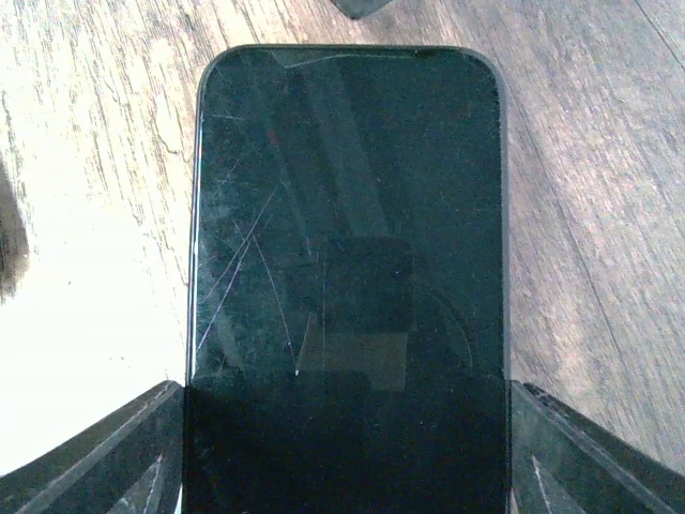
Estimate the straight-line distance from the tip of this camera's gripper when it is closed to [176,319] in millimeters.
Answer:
58

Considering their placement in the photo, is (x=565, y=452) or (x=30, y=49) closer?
(x=565, y=452)

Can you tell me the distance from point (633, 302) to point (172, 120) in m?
0.162

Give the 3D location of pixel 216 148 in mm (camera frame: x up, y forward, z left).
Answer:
(24, 92, 27)

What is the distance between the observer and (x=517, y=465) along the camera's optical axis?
0.090 m

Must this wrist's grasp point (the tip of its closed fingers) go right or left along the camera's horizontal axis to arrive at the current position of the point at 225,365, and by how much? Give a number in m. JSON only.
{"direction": "left", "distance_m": 0.026}

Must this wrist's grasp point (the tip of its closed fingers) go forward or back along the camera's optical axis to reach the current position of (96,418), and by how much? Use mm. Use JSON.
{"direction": "forward", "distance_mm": 17}

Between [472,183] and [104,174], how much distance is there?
0.113 m

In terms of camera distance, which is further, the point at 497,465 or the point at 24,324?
the point at 24,324

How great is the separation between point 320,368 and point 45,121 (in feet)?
0.410

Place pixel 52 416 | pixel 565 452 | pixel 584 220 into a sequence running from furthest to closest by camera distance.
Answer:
pixel 584 220
pixel 52 416
pixel 565 452

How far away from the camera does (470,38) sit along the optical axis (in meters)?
0.158

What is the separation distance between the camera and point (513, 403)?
92 millimetres

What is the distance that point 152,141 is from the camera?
137mm

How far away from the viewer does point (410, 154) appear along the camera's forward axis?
0.092m

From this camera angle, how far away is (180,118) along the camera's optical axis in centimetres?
14.0

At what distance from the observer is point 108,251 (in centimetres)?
12.5

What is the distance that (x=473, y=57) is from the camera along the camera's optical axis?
0.308ft

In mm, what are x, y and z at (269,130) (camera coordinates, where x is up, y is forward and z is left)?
(28, 93, 16)

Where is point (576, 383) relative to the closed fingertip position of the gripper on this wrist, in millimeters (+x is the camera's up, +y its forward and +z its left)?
(-4, 29, -69)

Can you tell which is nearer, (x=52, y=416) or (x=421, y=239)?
(x=421, y=239)

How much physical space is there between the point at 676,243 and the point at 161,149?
0.175 m

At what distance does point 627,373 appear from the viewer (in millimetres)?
126

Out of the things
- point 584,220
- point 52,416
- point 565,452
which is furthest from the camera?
point 584,220

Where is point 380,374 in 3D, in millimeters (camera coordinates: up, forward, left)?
(-25, 88, -8)

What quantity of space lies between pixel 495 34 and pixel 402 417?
0.146 metres

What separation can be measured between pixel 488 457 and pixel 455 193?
0.185 ft
